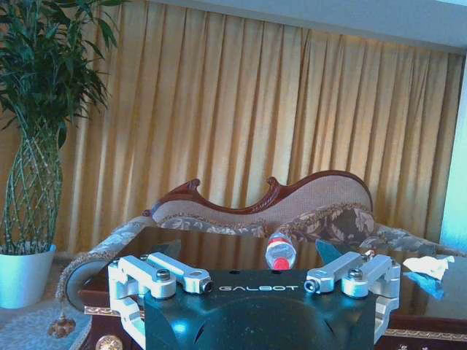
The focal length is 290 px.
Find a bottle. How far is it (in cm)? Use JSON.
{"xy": [279, 252], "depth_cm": 67.2}
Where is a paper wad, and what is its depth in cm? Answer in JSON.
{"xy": [430, 266], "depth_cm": 74.9}
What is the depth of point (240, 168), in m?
2.640
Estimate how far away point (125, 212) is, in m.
2.574
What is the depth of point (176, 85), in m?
2.549
